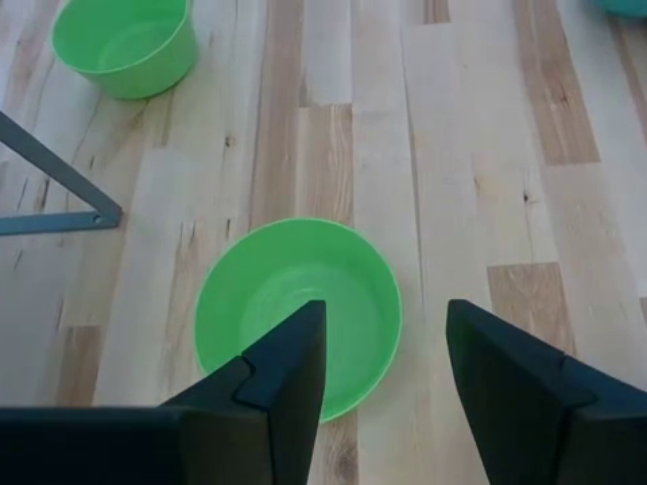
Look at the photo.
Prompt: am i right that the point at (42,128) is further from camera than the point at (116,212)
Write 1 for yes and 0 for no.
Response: 1

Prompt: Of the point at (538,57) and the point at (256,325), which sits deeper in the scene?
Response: I'd go with the point at (538,57).

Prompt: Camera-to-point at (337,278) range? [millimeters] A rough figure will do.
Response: 295 mm or so.

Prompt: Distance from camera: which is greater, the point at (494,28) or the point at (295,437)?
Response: That would be the point at (494,28).

